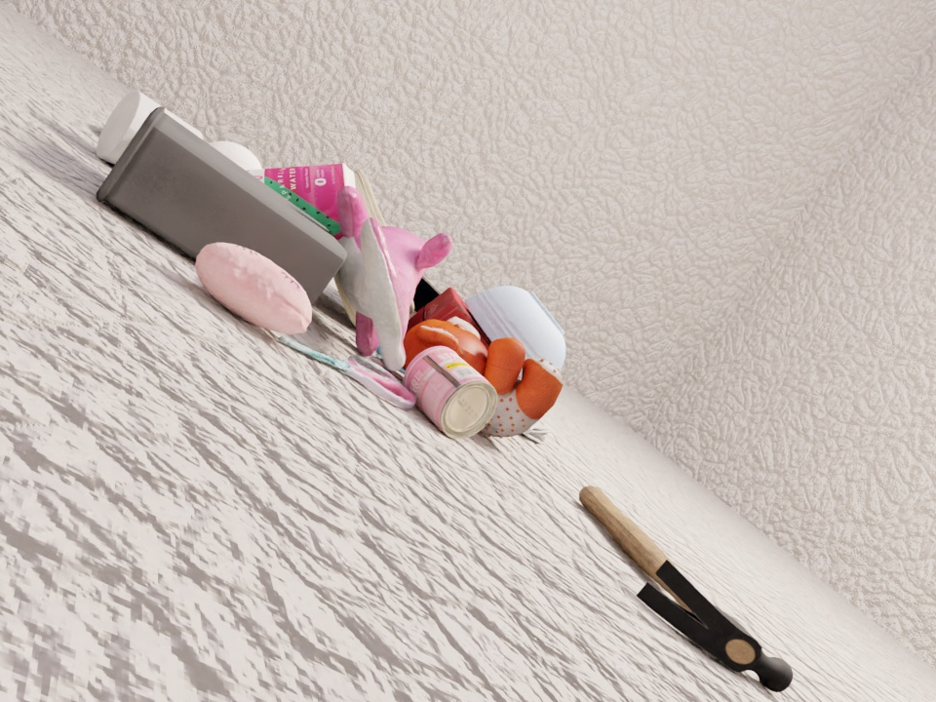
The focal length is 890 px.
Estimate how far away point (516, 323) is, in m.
1.067
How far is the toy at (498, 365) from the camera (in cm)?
99.0
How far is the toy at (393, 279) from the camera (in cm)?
94.8
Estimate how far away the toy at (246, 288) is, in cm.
76.3
